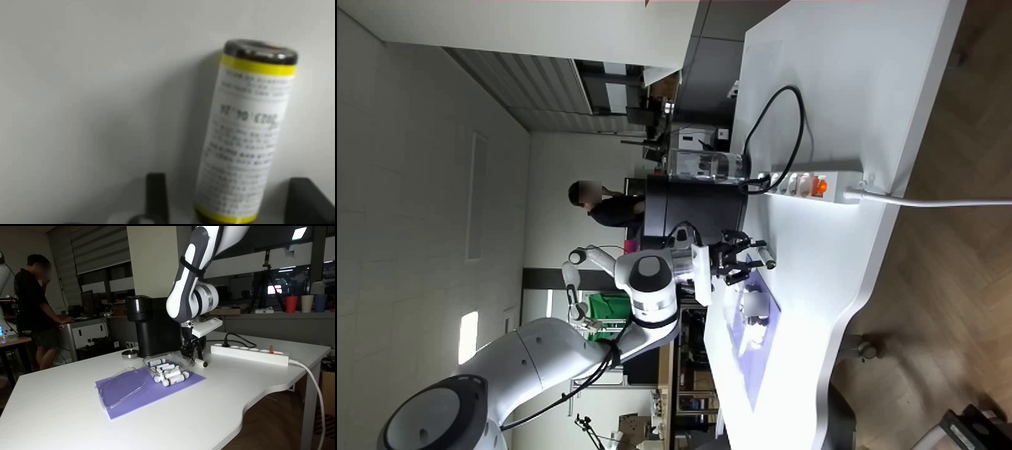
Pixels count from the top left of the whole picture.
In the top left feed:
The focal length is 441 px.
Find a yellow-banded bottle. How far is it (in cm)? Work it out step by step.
Position in the image: (246, 139)
Edges: (205, 137), (273, 152)
Size in the image = √((273 - 205)² + (152 - 137)²) = 70 px
Physical size ≈ 2.3 cm
Distance from the camera = focal length · physical size / size in the image = 441 · 2.3 / 70 = 14.5 cm
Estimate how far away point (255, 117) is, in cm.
13.6
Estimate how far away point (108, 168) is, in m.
0.17
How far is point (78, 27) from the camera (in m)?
0.16
